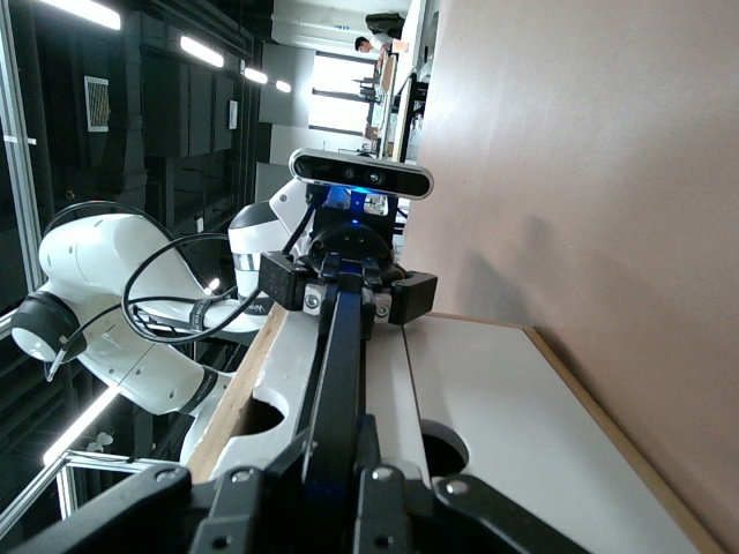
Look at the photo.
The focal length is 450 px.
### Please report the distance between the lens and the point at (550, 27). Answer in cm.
41.8 cm

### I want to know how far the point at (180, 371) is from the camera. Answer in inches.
28.4 in

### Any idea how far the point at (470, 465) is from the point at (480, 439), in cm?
2.2 cm

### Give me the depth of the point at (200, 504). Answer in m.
0.105 m

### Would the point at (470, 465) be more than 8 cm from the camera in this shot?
yep

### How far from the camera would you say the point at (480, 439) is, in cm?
21.5 cm

